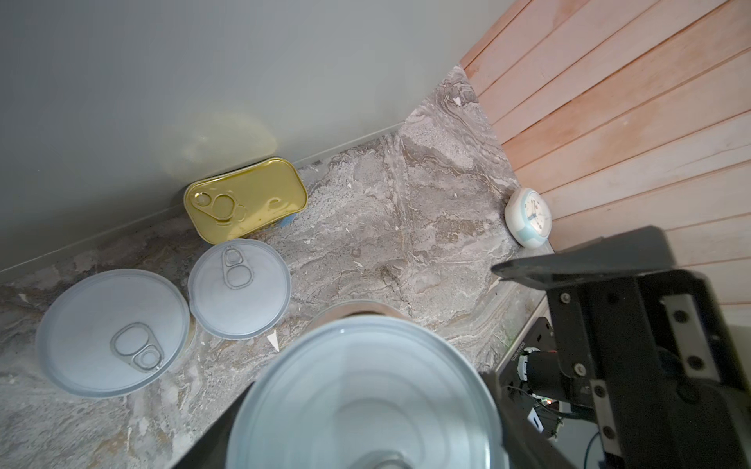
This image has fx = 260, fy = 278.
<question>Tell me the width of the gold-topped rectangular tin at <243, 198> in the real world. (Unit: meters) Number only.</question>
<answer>0.055</answer>
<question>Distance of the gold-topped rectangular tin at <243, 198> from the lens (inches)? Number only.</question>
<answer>9.4</answer>
